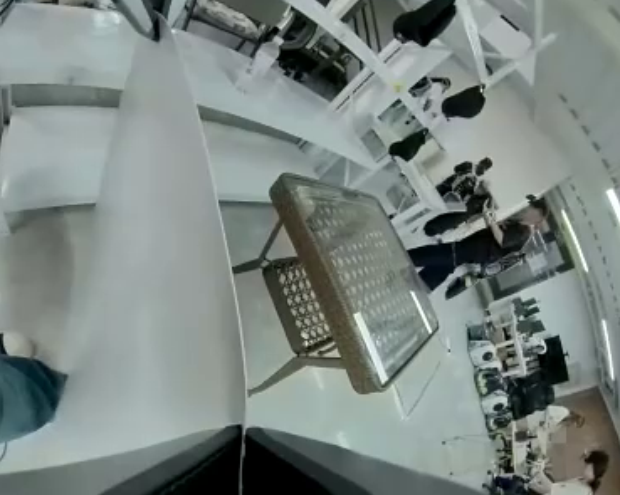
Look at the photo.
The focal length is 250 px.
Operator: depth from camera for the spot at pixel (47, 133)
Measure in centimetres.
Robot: 70.5 centimetres
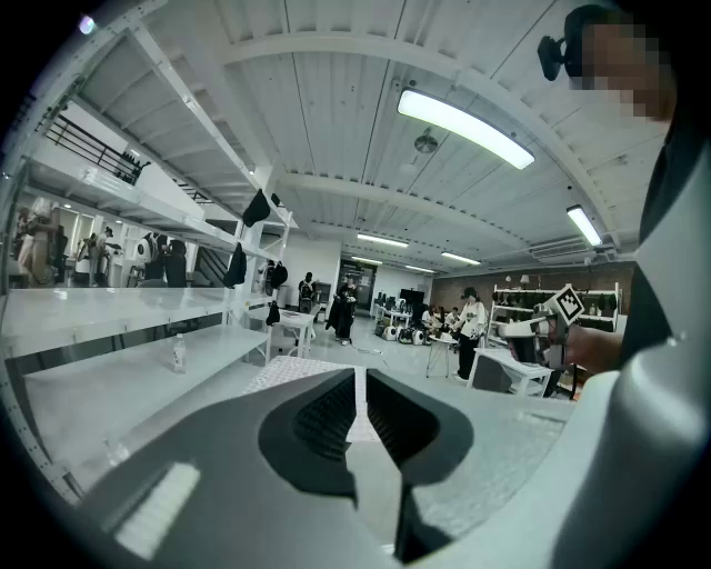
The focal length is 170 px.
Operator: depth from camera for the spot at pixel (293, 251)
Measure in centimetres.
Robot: 501.7 centimetres
